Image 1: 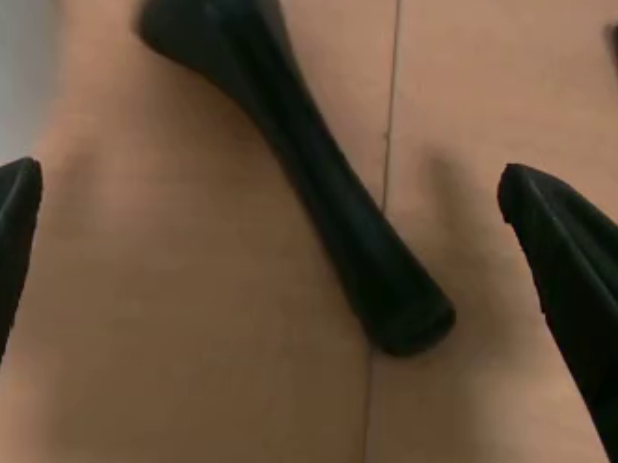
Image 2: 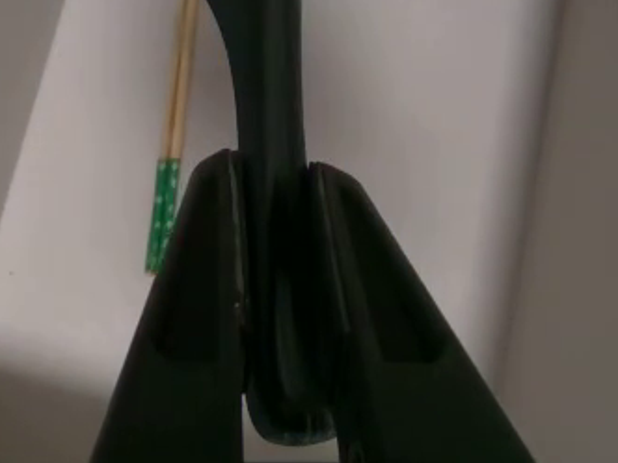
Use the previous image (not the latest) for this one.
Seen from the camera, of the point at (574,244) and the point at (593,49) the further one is the point at (593,49).
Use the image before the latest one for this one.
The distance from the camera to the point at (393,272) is 6.4 in.
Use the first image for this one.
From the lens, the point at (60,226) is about 7.1 in away.
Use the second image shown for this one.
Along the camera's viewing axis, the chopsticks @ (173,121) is 15.1 in out.
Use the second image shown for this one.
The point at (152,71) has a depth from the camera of 15.3 in.
